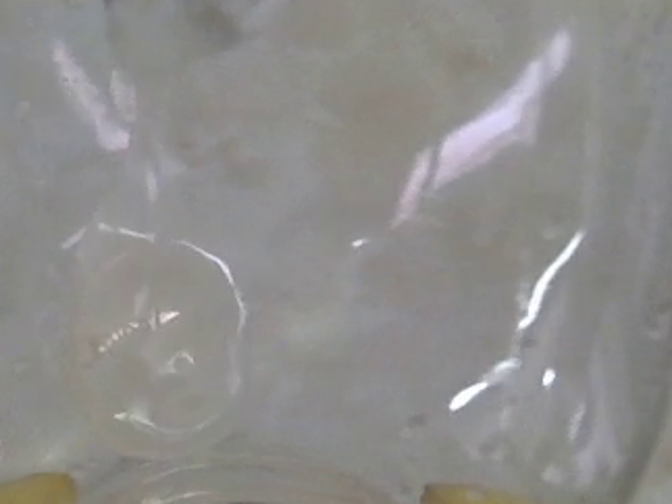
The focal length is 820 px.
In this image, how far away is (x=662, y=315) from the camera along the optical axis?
0.410 meters

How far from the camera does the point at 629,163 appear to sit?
0.452 meters

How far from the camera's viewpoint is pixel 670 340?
1.306 ft

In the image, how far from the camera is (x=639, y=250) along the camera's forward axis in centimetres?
43.3

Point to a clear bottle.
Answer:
[254, 244]
